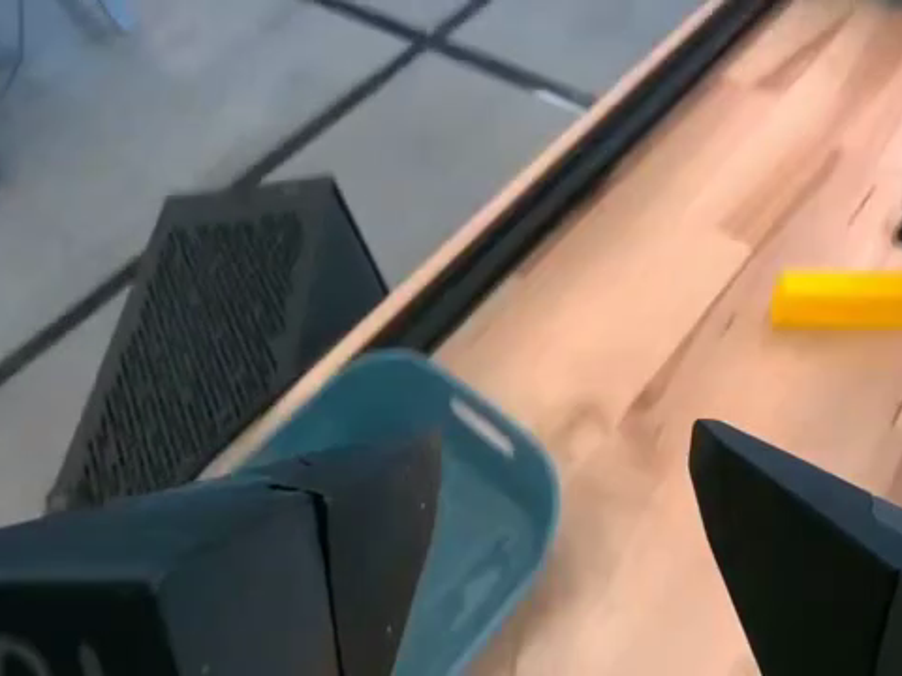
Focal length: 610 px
the yellow block @ (880, 299) ahead of fingertips along the tool axis ... 15.8 cm
the yellow block @ (880, 299) left/right of gripper ... Right
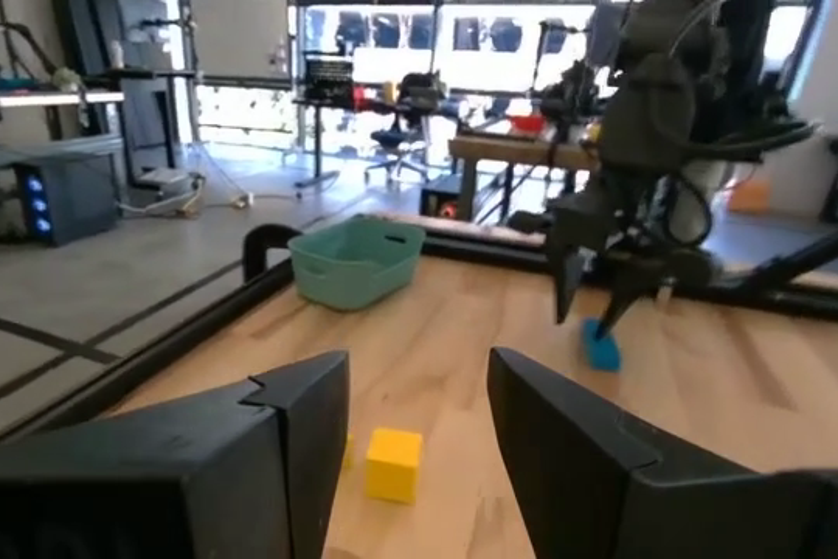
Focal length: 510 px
the yellow cube @ (394, 444) ahead of fingertips along the tool axis ... 15.7 cm
